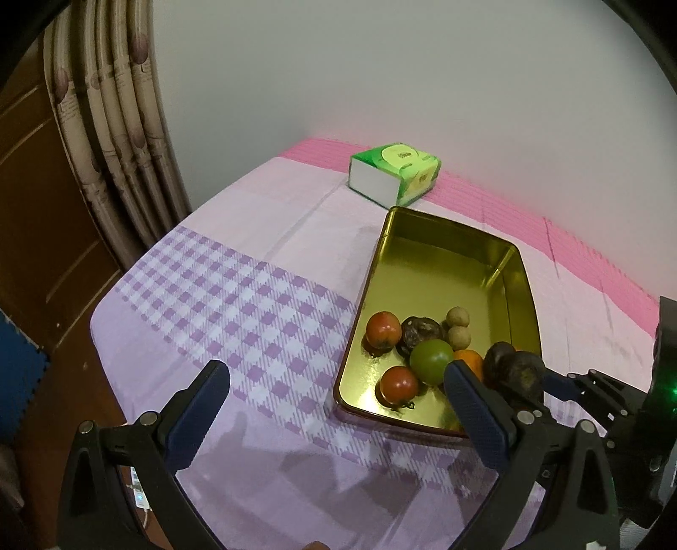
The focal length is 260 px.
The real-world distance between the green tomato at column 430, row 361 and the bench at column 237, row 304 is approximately 0.188 metres.
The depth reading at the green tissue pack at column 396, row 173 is 0.323 metres.
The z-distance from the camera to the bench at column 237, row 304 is 0.250 metres.
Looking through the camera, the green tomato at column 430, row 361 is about 0.181 metres away.
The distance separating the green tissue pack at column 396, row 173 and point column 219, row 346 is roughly 0.299 metres.
